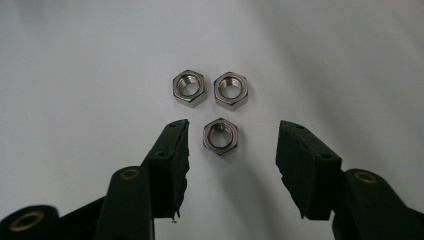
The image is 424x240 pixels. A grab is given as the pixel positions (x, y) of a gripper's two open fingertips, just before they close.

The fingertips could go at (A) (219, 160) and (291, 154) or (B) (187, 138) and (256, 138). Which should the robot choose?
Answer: B

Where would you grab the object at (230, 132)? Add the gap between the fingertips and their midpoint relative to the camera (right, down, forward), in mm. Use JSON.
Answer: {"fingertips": [[188, 150], [255, 125]], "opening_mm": 45, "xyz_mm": [6, 12, 138]}

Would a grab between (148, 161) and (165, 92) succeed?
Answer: No

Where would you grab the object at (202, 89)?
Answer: [[189, 130], [194, 57]]

